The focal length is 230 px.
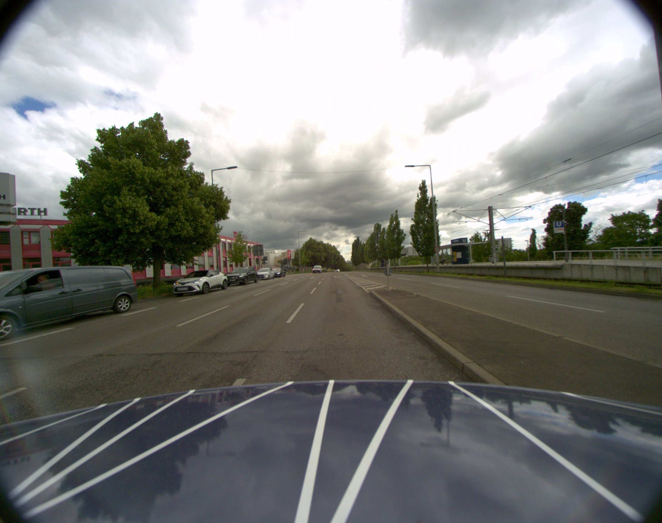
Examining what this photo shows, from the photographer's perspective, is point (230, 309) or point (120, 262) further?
point (120, 262)

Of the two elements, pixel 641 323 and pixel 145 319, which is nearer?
pixel 641 323

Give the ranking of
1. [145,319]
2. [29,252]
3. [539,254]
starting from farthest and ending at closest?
[539,254] → [29,252] → [145,319]

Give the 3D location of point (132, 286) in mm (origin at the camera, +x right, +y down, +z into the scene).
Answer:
(-7987, 911, 9311)

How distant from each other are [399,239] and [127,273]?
33242mm

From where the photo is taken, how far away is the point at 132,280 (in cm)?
943

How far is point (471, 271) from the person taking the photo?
26944 mm

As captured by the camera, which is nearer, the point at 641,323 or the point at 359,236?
the point at 641,323

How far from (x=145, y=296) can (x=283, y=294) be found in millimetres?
7605

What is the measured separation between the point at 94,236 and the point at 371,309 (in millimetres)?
15593

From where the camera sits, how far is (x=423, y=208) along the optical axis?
26023 mm

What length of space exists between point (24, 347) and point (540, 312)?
1334cm

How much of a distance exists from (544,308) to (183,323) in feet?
37.2

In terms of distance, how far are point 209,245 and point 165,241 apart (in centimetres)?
497

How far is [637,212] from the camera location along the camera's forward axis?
52.8 metres

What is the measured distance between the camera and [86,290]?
760 cm

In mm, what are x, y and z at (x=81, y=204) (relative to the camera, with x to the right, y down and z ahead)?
(-15322, -3642, 14208)

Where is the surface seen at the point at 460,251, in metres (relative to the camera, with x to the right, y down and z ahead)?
(17.41, -1.68, 31.51)

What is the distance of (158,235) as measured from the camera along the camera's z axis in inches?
543

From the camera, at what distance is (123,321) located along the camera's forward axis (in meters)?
7.71

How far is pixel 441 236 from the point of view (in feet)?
83.3

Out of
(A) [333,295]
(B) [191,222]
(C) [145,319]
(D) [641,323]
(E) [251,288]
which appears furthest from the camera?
(E) [251,288]

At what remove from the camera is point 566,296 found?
9.35 m
